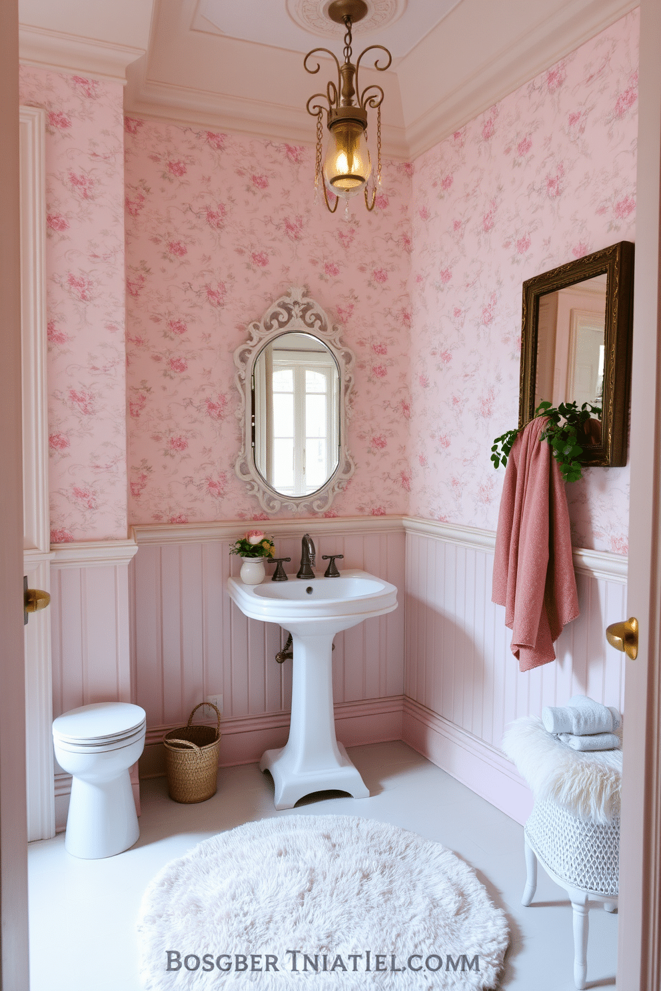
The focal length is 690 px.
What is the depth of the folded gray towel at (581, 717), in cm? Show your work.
Endpoints: (541, 715), (620, 715)
Physical size ≈ 21.2 cm
Size in the image = 620 - 541 = 79 px
Distance from the camera = focal length × physical size / size in the image = 690 × 21.2 / 79 = 185.2 cm
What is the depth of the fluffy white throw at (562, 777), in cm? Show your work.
Endpoints: (502, 746), (620, 792)
Physical size ≈ 31.5 cm
Size in the image = √((620 - 502)² + (792 - 746)²) = 127 px
Distance from the camera = focal length × physical size / size in the image = 690 × 31.5 / 127 = 171.1 cm
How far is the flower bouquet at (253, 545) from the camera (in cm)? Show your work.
Endpoints: (230, 547), (274, 548)
Physical size ≈ 18.7 cm
Size in the image = √((274 - 230)² + (548 - 547)²) = 44 px
Distance from the camera = focal length × physical size / size in the image = 690 × 18.7 / 44 = 293.2 cm
